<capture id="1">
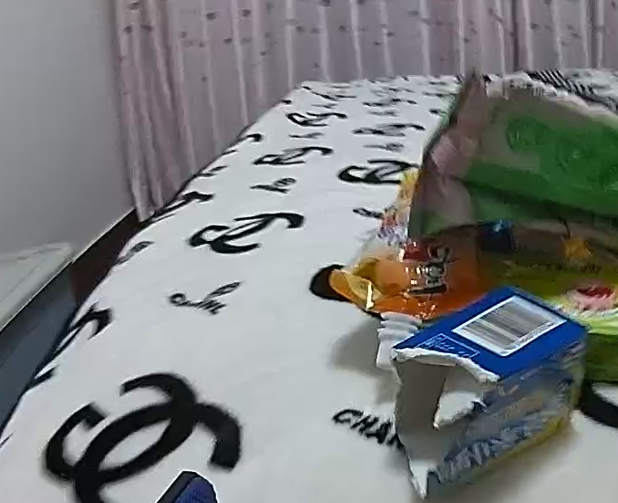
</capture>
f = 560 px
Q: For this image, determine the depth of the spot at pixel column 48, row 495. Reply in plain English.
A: The distance from the camera to the spot at pixel column 48, row 495 is 24.7 centimeters.
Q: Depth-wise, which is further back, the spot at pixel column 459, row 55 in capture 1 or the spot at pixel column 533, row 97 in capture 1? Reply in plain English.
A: Between the spot at pixel column 459, row 55 in capture 1 and the spot at pixel column 533, row 97 in capture 1, the one lying at greater depth is the spot at pixel column 459, row 55 in capture 1.
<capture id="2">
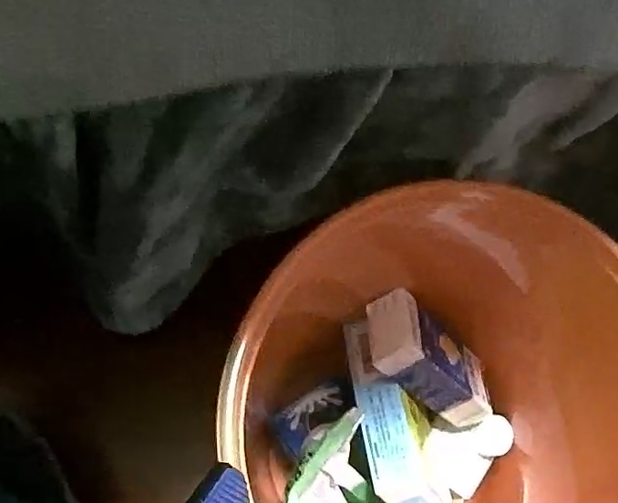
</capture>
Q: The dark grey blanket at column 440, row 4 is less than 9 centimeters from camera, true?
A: no
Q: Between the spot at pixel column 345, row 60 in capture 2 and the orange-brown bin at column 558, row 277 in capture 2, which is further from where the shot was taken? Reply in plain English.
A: Depth comparison of the orange-brown bin at column 558, row 277 in capture 2 and the spot at pixel column 345, row 60 in capture 2: the farther is the orange-brown bin at column 558, row 277 in capture 2.
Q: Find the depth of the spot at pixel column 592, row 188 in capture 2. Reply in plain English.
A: From the lens, the spot at pixel column 592, row 188 in capture 2 is about 26.5 centimeters away.
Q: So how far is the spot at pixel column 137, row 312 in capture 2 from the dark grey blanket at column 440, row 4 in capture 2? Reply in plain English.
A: As the crow flies, the spot at pixel column 137, row 312 in capture 2 to the dark grey blanket at column 440, row 4 in capture 2 is 18.3 centimeters.
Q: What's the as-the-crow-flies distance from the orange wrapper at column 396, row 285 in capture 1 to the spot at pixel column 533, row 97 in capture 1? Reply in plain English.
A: In the real scene, the orange wrapper at column 396, row 285 in capture 1 and the spot at pixel column 533, row 97 in capture 1 are separated by 12.3 centimeters, point to point.
